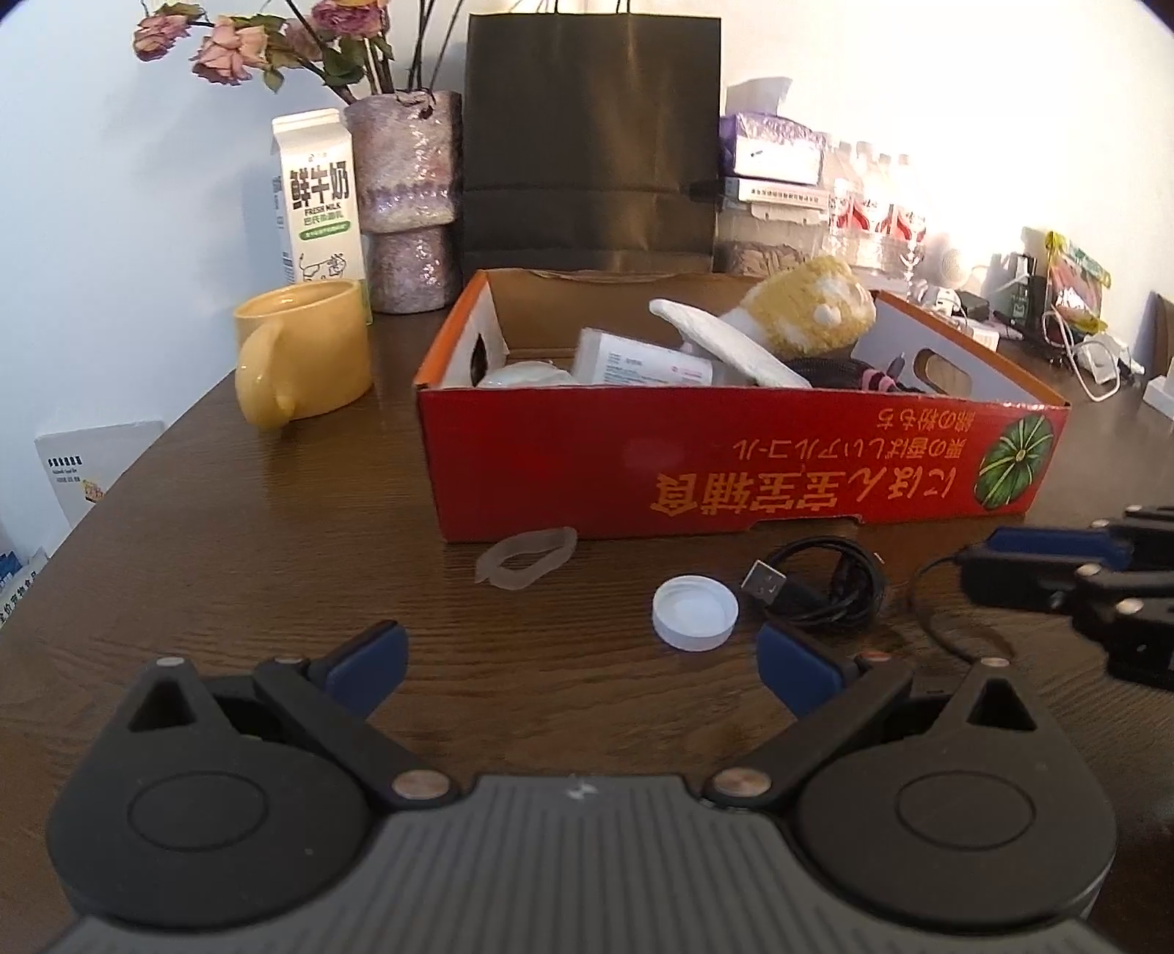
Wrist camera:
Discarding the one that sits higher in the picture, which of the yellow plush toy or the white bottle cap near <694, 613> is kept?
The white bottle cap.
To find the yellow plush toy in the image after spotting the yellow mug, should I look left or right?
Right.
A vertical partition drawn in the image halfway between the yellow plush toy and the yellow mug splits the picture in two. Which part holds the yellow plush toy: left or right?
Right.
